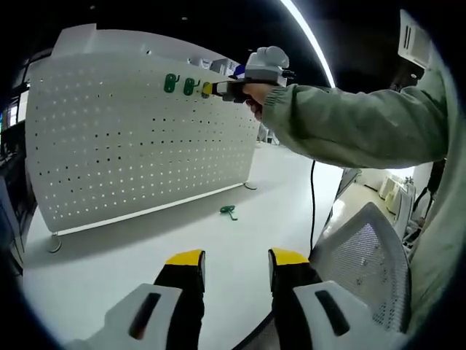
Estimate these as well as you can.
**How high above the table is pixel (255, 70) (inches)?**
13.7 in

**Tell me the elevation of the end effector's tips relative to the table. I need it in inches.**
6.2 in

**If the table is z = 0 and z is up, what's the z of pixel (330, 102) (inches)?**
12.0 in

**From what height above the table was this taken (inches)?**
9.8 in

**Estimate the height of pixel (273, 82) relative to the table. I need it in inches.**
13.0 in

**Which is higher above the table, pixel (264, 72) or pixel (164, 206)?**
pixel (264, 72)

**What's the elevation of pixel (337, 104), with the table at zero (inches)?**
12.1 in

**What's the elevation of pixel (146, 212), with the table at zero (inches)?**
0.0 in

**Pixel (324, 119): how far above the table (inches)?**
11.0 in

